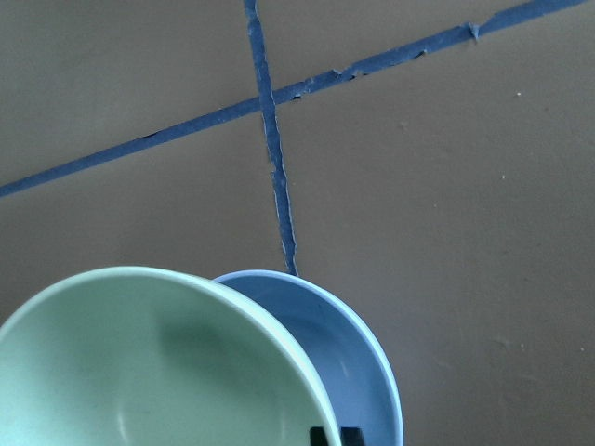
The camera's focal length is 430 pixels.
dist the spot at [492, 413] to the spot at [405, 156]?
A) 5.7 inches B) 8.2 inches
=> A) 5.7 inches
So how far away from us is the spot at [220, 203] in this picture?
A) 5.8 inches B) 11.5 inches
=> B) 11.5 inches
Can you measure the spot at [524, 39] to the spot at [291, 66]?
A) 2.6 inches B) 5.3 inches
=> B) 5.3 inches
